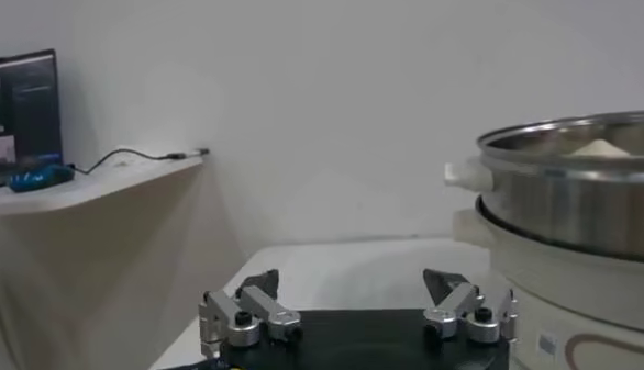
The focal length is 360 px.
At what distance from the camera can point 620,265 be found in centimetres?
23.3

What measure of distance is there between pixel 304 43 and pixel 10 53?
2.157 ft

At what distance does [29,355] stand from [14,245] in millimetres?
320

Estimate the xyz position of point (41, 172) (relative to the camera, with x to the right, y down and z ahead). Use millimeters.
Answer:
(-411, -17, 536)

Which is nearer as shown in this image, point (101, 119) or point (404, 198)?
point (404, 198)

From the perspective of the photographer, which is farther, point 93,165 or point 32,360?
point 32,360

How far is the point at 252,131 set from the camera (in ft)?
2.367

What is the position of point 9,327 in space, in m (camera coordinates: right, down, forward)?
(-0.830, 0.379, 0.970)

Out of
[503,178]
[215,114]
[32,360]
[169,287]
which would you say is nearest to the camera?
[503,178]

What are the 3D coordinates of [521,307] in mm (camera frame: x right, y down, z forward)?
(180, 111, 317)

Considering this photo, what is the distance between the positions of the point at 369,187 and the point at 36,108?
0.720 m

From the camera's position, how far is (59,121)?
77.8cm

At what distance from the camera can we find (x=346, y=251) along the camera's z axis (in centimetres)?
68.0

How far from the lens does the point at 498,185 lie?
1.045ft

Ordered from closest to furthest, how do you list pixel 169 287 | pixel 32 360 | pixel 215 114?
pixel 215 114 → pixel 169 287 → pixel 32 360

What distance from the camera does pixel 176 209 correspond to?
794mm

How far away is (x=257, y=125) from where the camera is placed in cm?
71.6

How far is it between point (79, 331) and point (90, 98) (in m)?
0.591

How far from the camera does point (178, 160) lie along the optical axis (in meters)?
0.676

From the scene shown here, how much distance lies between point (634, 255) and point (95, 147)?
36.13 inches

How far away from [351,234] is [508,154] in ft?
1.504

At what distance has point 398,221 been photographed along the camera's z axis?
27.60 inches
